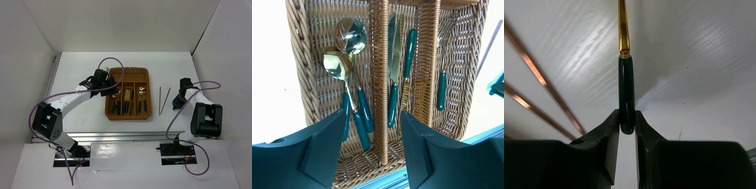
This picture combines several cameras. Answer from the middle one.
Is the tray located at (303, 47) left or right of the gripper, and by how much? Left 7.1 centimeters.
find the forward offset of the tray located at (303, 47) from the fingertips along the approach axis Around 5.5 centimeters.
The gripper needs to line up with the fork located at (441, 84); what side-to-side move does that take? Right 13.6 centimeters.
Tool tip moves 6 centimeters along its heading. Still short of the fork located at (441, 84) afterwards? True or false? True.
